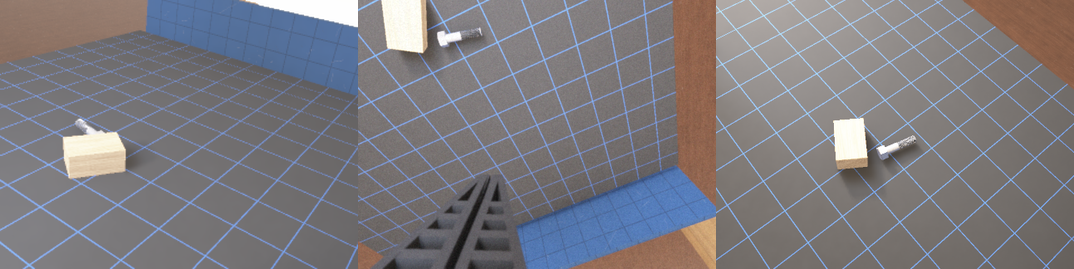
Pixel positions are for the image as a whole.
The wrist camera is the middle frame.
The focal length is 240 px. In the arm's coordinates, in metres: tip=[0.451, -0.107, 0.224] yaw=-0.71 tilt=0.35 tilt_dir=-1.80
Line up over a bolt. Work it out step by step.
Bolt: at (456, 36)
Spot straight below the gripper: (486, 33)
Gap right in the picture ≈ -0.042 m
Gap up in the picture ≈ 0.001 m
Picture right, in the arm's axes = (cos(yaw), sin(yaw)) = (cos(-0.71), sin(-0.71)) = (0.758, -0.652)
Picture up, in the arm's axes = (-sin(yaw), cos(yaw)) = (0.652, 0.758)
Move = gap right × picture right + gap up × picture up = -0.042 × (0.758, -0.652) + 0.001 × (0.652, 0.758) = (-0.031, 0.028) m
Goal = tip + move = (0.451, -0.107) + (-0.031, 0.028) = (0.420, -0.079) m
Length of the move = √((-0.031)² + 0.028²) = 0.042 m
Lined up before the move (within 0.02 m)? 0.042 ≥ 0.02, so no
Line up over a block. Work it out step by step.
Block: at (405, 20)
Spot straight below the gripper: (486, 33)
Gap right in the picture ≈ -0.100 m
Gap up in the picture ≈ 0.026 m
Picture right, in the arm's axes = (cos(yaw), sin(yaw)) = (cos(-0.71), sin(-0.71)) = (0.758, -0.652)
Picture up, in the arm's axes = (-sin(yaw), cos(yaw)) = (0.652, 0.758)
Move = gap right × picture right + gap up × picture up = -0.100 × (0.758, -0.652) + 0.026 × (0.652, 0.758) = (-0.059, 0.085) m
Goal = tip + move = (0.451, -0.107) + (-0.059, 0.085) = (0.392, -0.022) m
Length of the move = √((-0.059)² + 0.085²) = 0.103 m
Lined up before the move (within 0.02 m)? 0.103 ≥ 0.02, so no
